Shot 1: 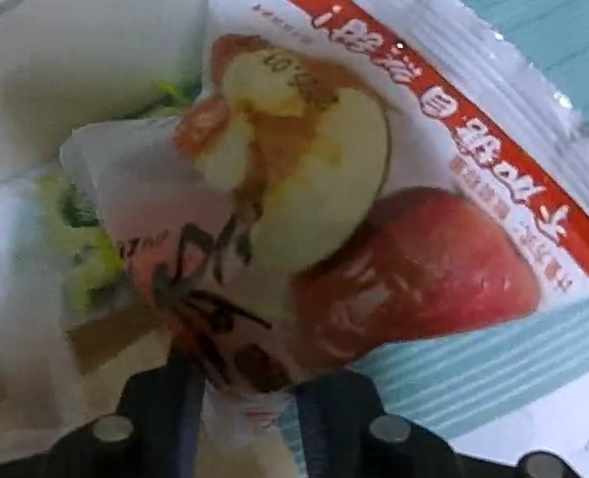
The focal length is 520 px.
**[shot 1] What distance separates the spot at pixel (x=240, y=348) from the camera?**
3.7in

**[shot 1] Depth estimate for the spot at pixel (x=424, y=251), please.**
3.3in

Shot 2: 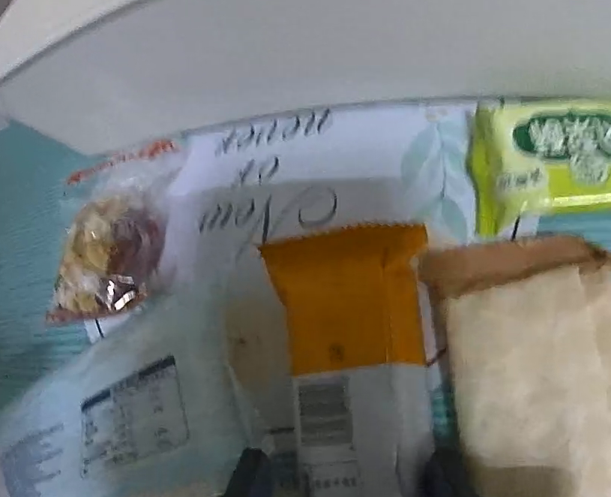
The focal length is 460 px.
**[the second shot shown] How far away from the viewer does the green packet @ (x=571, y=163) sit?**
4.9in

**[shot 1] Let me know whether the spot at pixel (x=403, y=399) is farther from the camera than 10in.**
no

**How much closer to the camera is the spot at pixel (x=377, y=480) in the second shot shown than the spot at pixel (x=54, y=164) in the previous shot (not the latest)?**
2.6in

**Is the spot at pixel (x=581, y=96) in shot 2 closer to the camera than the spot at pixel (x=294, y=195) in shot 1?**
no

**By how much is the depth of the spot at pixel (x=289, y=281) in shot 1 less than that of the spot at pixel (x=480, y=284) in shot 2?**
1.5in

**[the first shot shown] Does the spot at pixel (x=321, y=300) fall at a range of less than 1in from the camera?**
no

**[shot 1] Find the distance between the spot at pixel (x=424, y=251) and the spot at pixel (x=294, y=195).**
0.9in

